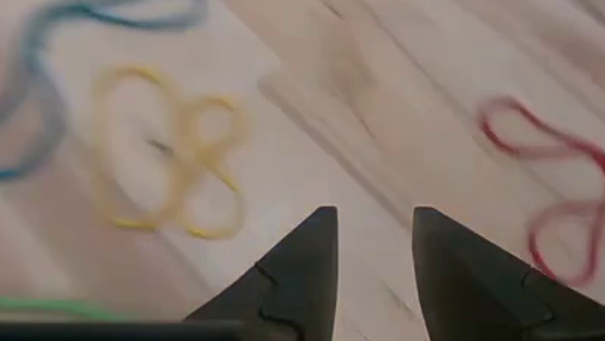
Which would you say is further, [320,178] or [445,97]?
[445,97]

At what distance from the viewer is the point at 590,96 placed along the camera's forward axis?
262 mm

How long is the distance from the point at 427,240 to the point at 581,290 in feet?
0.54

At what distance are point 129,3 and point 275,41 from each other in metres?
0.07

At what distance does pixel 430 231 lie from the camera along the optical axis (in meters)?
0.09

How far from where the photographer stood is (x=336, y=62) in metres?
0.25

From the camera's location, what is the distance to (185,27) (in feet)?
0.79

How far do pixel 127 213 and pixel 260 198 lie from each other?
54 mm

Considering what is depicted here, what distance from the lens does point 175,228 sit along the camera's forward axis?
0.20 m

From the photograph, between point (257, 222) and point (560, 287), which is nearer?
point (560, 287)

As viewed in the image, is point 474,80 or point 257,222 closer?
point 257,222

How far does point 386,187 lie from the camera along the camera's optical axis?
222 millimetres

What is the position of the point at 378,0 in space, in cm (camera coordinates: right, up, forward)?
(4.3, 9.6, 26.7)

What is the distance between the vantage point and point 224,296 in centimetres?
6.8

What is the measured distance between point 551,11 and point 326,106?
164 millimetres

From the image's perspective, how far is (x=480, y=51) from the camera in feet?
0.86

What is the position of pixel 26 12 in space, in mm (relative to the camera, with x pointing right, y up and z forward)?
(-130, 75, 232)

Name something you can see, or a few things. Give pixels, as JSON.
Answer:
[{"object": "yellow band", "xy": [163, 168]}, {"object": "blue-grey band", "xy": [35, 51]}]
